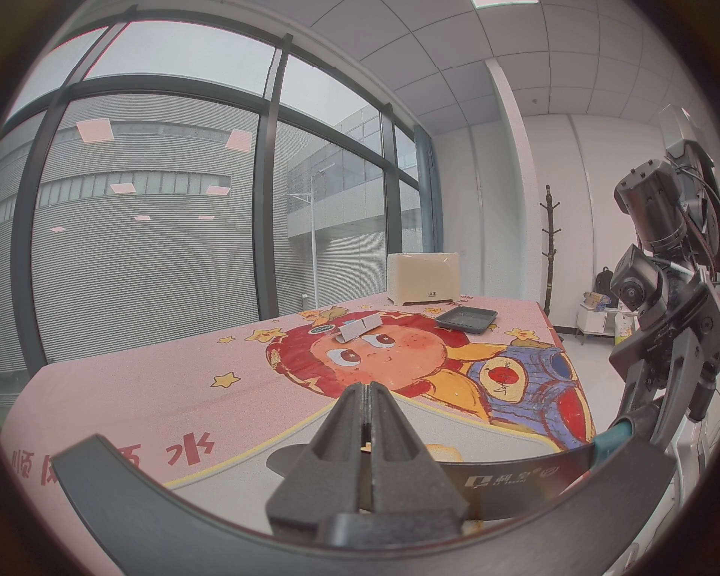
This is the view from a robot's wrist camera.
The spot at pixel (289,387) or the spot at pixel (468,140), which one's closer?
The spot at pixel (289,387)

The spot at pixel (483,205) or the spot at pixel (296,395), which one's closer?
The spot at pixel (296,395)

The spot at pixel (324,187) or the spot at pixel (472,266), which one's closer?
The spot at pixel (324,187)

